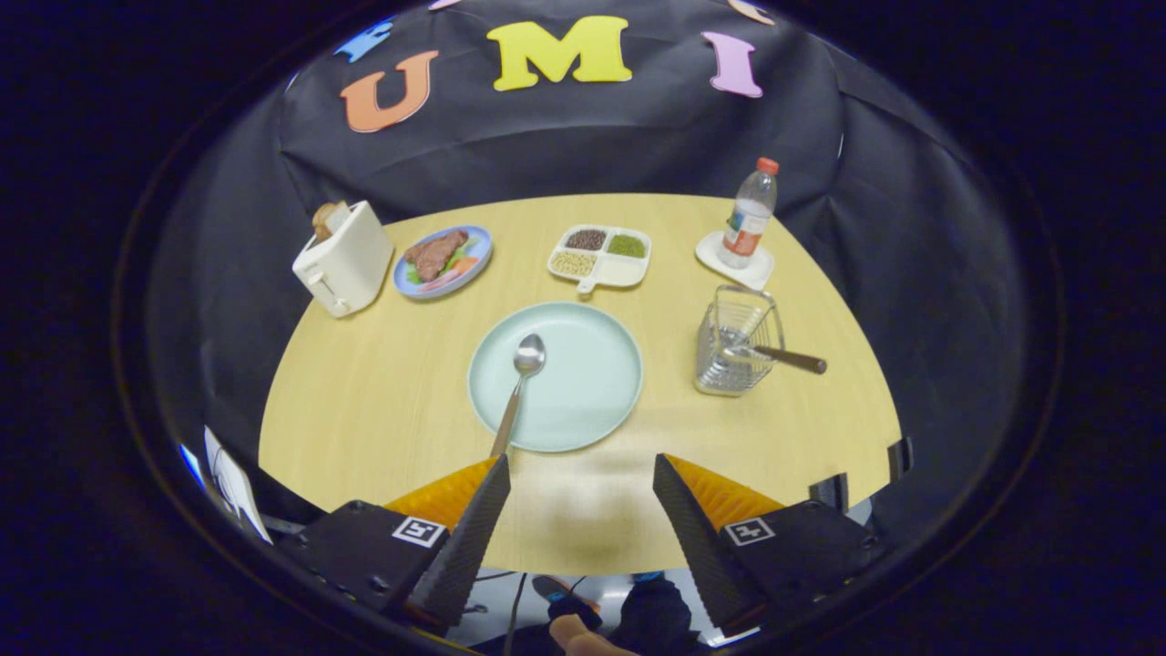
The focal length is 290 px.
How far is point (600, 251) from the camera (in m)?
0.481
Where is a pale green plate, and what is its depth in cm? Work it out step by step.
Location: (583, 383)
Endpoints: (467, 377), (642, 377)
Size in the image = 642 - 467 = 175 px
Physical size: about 20.6 cm
Depth = focal length * physical size / size in the image = 290 * 20.6 / 175 = 34.1 cm
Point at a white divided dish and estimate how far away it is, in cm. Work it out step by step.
Location: (601, 257)
Endpoints: (550, 255), (647, 265)
Size in the image = sqrt((647 - 550)^2 + (265 - 255)^2) = 98 px
Physical size: about 16.4 cm
Depth = focal length * physical size / size in the image = 290 * 16.4 / 98 = 48.5 cm
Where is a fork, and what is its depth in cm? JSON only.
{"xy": [783, 357], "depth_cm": 21.3}
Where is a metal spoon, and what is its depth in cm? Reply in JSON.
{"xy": [530, 353], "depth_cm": 35.4}
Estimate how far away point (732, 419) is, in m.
0.295
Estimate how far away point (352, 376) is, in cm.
34.6
